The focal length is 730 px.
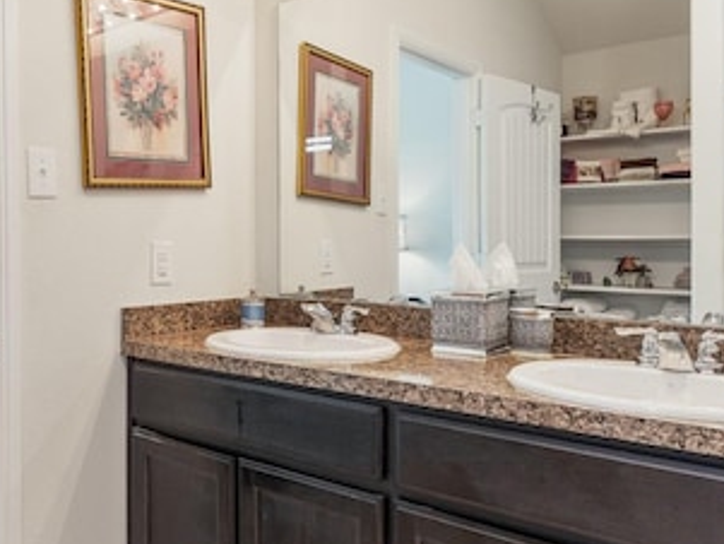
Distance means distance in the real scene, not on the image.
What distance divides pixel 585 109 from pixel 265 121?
0.99 meters

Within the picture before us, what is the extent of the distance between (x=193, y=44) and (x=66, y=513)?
4.50 feet

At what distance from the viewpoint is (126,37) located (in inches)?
75.2

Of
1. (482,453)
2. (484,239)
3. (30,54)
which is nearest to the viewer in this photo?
(482,453)

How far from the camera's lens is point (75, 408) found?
71.8 inches

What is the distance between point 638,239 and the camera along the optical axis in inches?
70.2

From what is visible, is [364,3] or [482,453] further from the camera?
[364,3]

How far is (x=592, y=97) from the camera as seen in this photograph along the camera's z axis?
5.98 ft

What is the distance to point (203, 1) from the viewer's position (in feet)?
7.08

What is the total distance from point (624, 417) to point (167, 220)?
4.43ft

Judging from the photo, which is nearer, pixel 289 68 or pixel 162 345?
pixel 162 345

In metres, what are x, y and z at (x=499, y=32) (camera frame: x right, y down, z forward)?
(0.34, -0.62, 1.93)

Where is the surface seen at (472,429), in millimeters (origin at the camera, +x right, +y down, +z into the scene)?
(189, 282, 1367)

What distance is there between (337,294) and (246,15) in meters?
0.95

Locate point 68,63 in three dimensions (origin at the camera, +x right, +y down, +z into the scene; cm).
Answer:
(-76, -54, 177)

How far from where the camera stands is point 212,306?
221cm

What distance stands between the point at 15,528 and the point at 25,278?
61 cm

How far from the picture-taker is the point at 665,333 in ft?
5.32

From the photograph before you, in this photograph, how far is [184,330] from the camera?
2.10 meters

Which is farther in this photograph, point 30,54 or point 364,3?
point 364,3

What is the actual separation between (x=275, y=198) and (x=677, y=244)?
1.15 metres

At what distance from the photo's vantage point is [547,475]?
4.22 ft

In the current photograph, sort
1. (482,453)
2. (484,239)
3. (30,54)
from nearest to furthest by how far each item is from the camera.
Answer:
1. (482,453)
2. (30,54)
3. (484,239)
